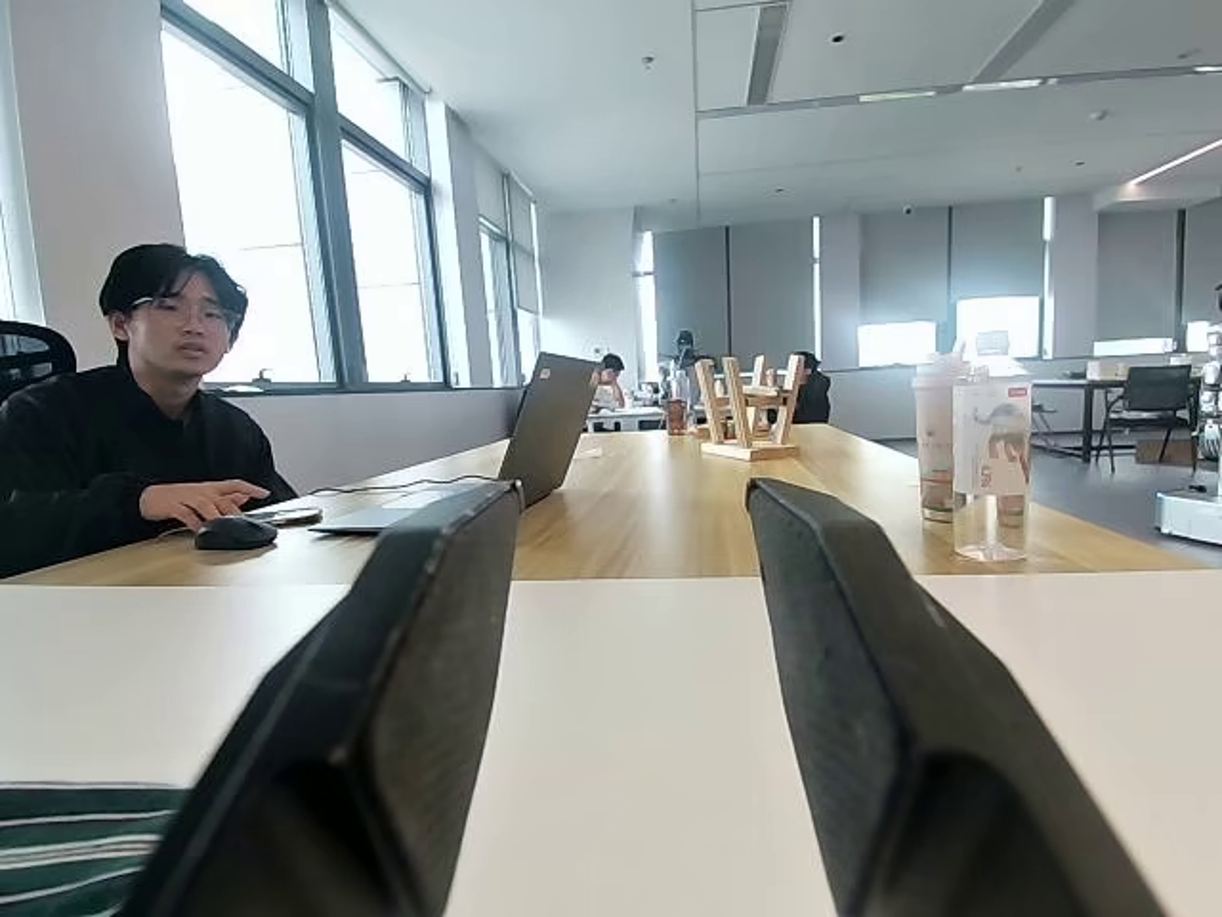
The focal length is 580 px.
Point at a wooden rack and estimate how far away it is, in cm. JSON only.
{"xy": [747, 411], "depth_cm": 133.7}
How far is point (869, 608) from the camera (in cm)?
6.2
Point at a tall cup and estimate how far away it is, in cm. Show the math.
Position in the image: (938, 434)
Opposite edges: (926, 517), (942, 355)
Size in pixels = sqrt((942 - 926)^2 + (517 - 355)^2) = 163 px
Real size: about 17.9 cm
Depth = focal length * real size / size in pixels = 580 * 17.9 / 163 = 63.7 cm
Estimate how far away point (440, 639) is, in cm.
6.7
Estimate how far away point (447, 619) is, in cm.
6.9
